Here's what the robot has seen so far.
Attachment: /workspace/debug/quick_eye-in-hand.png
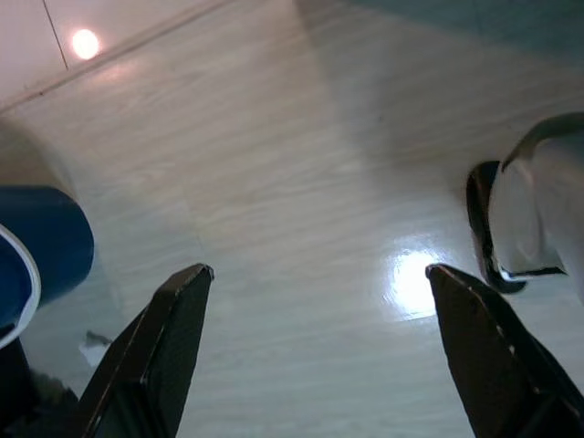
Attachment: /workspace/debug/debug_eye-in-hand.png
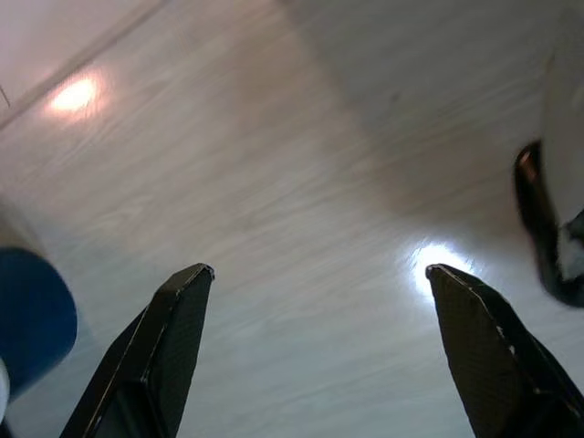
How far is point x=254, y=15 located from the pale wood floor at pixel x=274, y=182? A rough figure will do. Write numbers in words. Two hundred fifteen millimetres.
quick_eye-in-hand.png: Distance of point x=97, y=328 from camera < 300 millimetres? No.
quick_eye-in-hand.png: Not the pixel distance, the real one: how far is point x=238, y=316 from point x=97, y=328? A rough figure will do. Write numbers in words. Three hundred fifteen millimetres.
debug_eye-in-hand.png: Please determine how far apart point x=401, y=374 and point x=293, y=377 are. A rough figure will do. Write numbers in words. One hundred fifty-five millimetres.
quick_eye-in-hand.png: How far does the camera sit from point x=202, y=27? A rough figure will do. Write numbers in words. Five hundred ninety-two millimetres.
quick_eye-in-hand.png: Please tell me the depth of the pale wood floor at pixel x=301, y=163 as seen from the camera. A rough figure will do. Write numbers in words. Five hundred ninety-four millimetres.
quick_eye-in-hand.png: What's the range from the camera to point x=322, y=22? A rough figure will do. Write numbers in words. Five hundred sixty millimetres.
